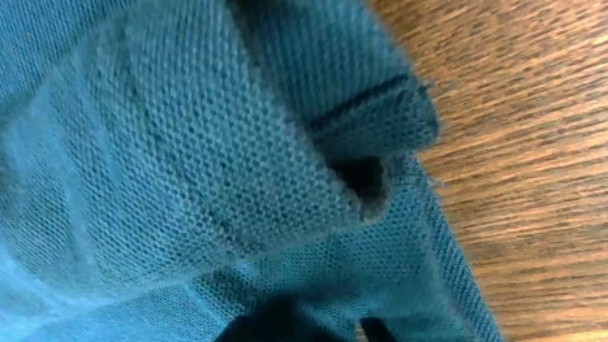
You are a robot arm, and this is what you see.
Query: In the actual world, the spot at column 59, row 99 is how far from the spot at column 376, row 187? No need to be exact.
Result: ~5 cm.
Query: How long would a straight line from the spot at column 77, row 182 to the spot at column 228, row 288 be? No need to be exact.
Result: ~4 cm.
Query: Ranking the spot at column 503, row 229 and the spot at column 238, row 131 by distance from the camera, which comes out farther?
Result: The spot at column 503, row 229.
